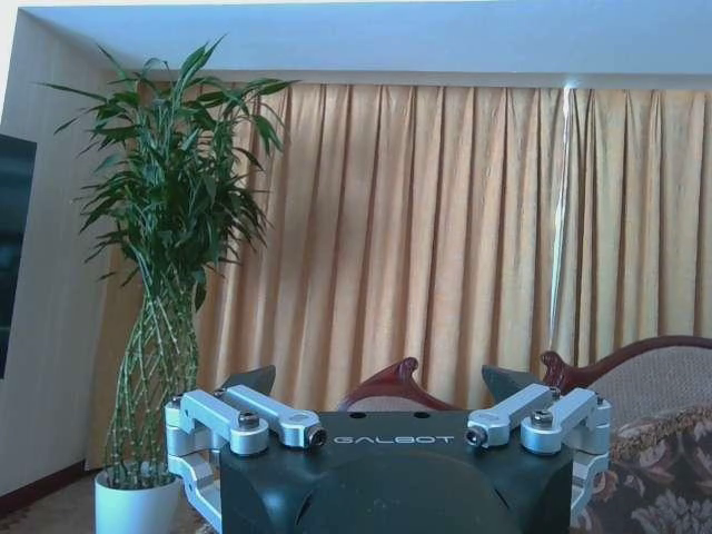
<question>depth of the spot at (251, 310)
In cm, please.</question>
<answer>247.0cm</answer>
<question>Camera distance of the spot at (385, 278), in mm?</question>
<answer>2400mm</answer>
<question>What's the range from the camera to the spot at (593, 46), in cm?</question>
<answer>188.2cm</answer>
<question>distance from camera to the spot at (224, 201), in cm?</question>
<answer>179.5cm</answer>
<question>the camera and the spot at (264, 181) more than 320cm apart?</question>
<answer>no</answer>
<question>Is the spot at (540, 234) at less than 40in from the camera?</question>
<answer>no</answer>
